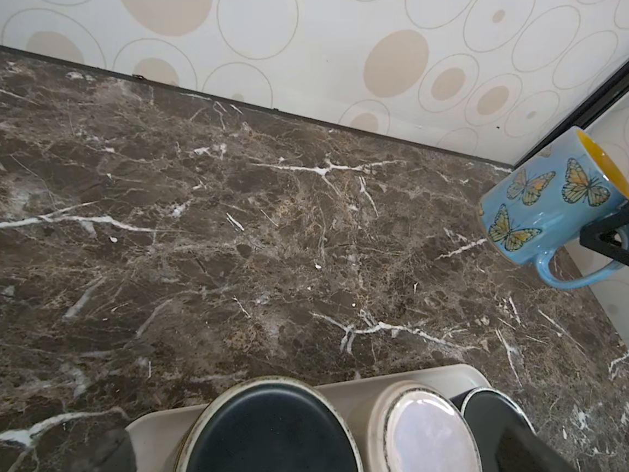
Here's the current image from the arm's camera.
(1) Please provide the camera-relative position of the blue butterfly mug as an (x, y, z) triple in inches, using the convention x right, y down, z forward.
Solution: 8.8, -1.9, 12.8
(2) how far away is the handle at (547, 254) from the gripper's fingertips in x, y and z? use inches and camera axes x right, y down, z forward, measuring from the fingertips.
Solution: 9.1, -1.6, 10.8
